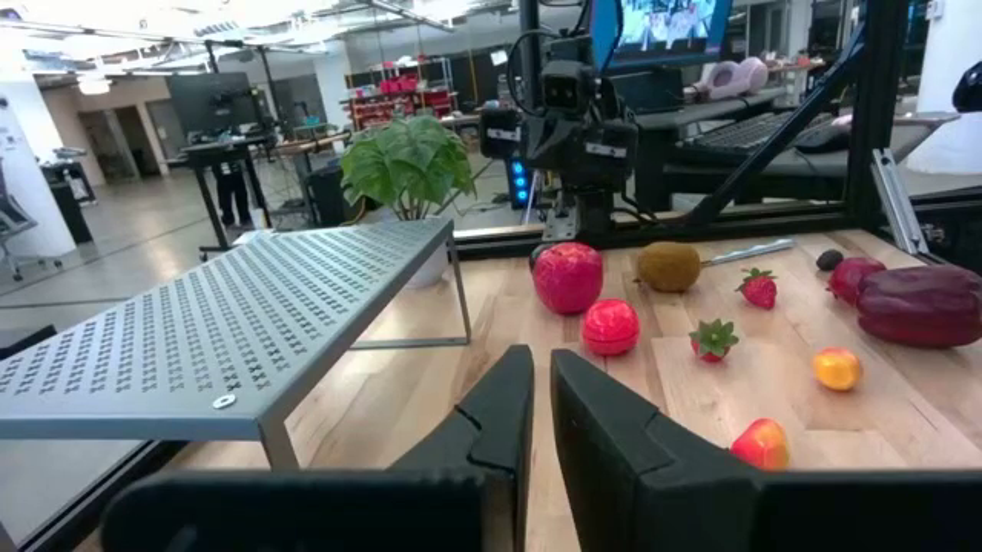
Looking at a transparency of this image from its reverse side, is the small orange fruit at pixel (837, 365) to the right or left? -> left
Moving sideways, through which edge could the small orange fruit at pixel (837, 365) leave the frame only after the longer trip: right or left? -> left
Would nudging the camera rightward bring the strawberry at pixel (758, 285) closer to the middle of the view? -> yes
